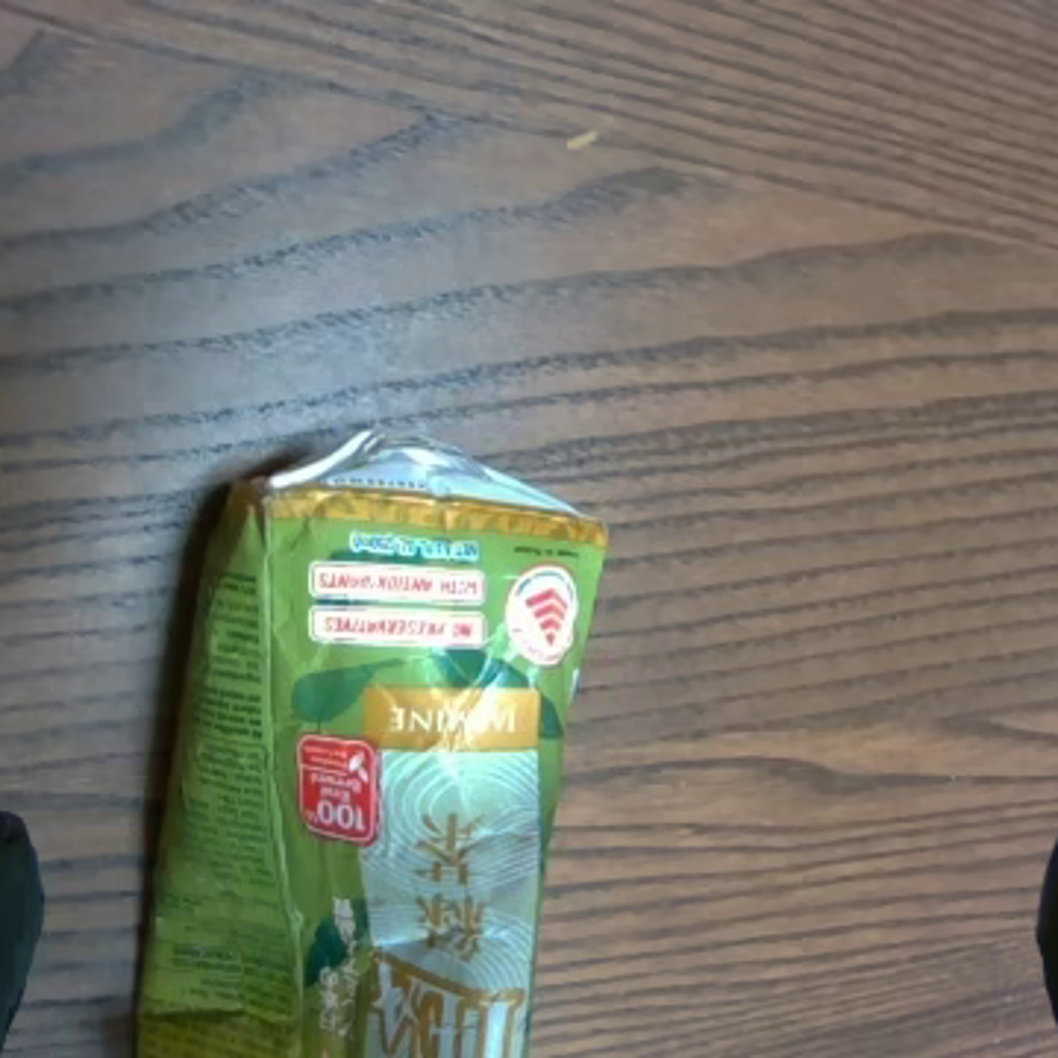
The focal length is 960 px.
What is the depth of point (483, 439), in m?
0.184
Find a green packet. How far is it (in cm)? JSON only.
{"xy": [398, 589], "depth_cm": 13.1}
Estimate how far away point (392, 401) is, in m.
0.176
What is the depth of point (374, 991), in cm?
13.6
